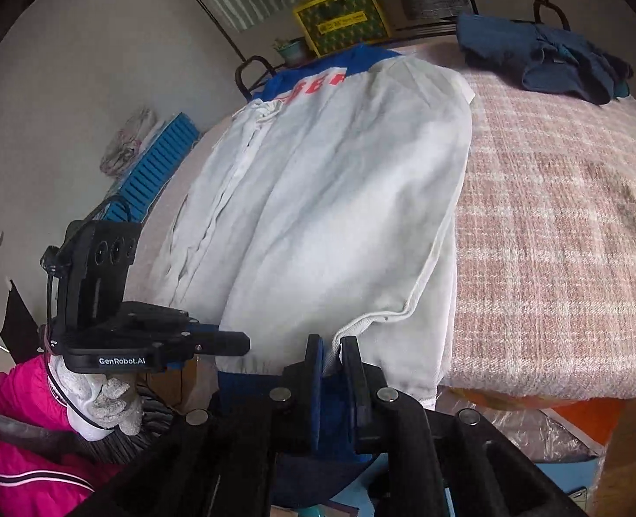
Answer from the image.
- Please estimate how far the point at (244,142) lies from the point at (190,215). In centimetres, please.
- ~15.3 centimetres.
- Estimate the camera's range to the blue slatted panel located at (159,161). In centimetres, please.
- ~178.0 centimetres.
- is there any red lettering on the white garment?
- Yes, near its far end.
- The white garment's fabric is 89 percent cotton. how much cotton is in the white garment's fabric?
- 89 percent
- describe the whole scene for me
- A white and blue garment with red lettering is laid out on a surface with a pinkish plaid cover, and black gripper jaws are at its near edge. A second black gripper device is on the left beside a gloved hand and a bright pink sleeve. Folded dark blue clothing sits at the top right, with a green and yellow item and a blue slatted item further back.
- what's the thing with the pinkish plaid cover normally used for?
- It looks like a bed, which is used for sleeping or resting on.
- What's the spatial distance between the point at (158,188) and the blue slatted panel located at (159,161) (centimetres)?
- ~23.0 centimetres.
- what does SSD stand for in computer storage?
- Solid-state drive
